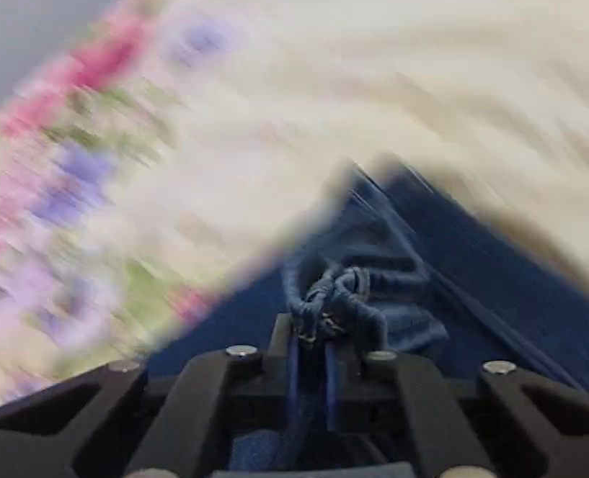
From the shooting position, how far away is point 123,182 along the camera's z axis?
447 millimetres

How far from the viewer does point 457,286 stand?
0.780 ft

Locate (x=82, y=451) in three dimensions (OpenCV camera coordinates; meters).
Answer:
(-0.028, 0.029, 0.064)

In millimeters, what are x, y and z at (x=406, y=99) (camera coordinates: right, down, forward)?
(75, -93, 348)

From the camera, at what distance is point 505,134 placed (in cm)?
30.1

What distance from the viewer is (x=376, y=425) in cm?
9.2

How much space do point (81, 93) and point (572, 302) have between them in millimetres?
521

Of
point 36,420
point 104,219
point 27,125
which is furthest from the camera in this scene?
point 27,125

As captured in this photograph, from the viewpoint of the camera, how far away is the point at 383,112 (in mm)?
353

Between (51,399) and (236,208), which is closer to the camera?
(51,399)

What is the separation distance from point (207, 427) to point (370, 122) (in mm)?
307

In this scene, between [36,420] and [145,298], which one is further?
[145,298]

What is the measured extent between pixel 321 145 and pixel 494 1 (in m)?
0.169

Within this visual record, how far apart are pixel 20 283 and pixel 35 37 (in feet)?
4.763

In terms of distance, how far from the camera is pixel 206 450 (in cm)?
6.8

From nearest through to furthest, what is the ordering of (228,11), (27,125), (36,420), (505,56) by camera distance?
(36,420), (505,56), (228,11), (27,125)

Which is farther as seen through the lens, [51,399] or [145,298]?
[145,298]

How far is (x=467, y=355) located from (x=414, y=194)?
3.45 inches

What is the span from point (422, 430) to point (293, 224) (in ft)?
0.920

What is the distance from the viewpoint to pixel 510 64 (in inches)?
12.48

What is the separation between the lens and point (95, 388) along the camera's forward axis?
0.273 feet

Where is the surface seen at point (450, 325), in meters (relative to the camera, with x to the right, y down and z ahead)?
(0.068, 0.039, 0.230)

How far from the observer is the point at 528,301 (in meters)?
0.218
